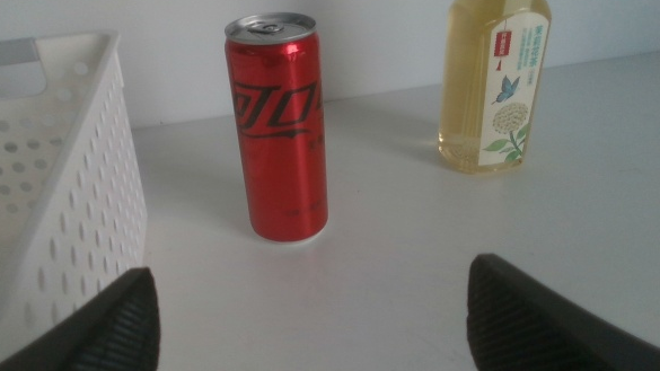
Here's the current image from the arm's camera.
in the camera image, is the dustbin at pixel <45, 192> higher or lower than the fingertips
higher

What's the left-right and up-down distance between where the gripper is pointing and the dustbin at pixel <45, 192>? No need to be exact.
0.09 m left; 0.00 m up

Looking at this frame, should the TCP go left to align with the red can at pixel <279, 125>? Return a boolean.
true

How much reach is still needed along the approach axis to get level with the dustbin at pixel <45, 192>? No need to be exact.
0.06 m

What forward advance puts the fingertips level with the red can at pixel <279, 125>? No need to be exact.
0.18 m

